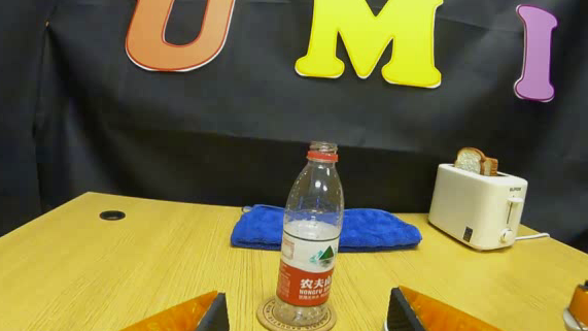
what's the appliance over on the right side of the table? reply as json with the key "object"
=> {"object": "white toaster"}
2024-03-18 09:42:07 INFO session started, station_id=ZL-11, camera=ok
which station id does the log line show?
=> the station id in the log is ZL-11.
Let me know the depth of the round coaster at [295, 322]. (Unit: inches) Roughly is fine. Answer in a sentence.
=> The camera sees the round coaster at [295, 322] at a depth of 12 inches.
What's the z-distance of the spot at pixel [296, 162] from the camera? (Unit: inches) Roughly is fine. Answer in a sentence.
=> The spot at pixel [296, 162] has a depth from the camera of 27 inches.
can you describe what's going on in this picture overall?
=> a light wood table stands in front of a black backdrop with big colorful letters on it. on the table there's a clear plastic bottle with a red and white label, a folded blue towel and a white toaster with bread sticking out. orange-tipped gripper fingers poke in at the bottom edge.
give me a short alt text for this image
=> a clear bottle on a wooden table with a blue towel and a white toaster behind it.
